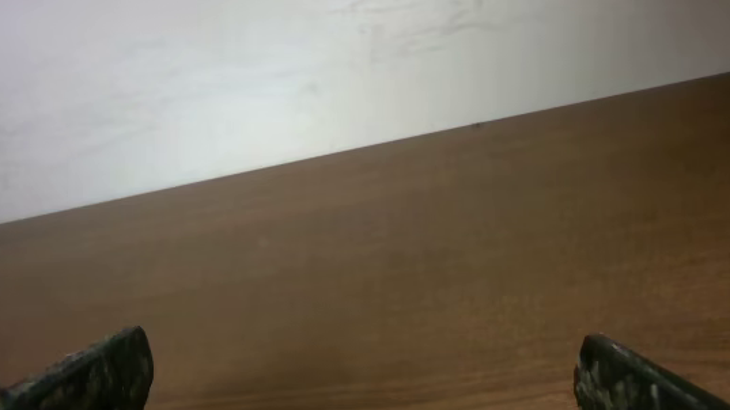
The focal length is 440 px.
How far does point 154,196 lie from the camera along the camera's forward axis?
0.648 metres

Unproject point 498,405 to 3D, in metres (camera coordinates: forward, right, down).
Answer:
(0.262, 0.079, 0.118)

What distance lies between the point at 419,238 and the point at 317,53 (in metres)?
0.293

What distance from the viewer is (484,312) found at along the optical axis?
1.063 ft

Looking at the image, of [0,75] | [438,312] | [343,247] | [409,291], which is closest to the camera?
[438,312]

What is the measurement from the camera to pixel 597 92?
593 mm

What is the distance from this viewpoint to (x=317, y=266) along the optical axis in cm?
41.8

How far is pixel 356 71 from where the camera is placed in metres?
0.577

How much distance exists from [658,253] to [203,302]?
385mm

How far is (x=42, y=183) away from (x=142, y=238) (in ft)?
0.817

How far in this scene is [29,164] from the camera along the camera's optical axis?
25.40 inches

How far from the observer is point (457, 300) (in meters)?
0.341

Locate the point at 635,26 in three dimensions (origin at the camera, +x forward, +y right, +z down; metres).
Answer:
(0.547, 0.344, -0.227)

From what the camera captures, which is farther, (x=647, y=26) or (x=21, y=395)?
(x=647, y=26)

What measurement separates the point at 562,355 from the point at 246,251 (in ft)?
1.032

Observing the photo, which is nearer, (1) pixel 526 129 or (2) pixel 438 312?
(2) pixel 438 312

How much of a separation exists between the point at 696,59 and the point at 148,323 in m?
0.721

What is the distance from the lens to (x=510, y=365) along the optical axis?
0.282m

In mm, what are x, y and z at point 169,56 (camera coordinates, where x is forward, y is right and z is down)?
(566, -254, -194)

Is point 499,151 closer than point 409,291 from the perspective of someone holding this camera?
No

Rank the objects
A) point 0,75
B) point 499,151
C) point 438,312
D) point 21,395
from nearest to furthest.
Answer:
point 21,395 → point 438,312 → point 499,151 → point 0,75

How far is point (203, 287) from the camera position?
432 mm

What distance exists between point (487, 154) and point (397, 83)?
15.5cm
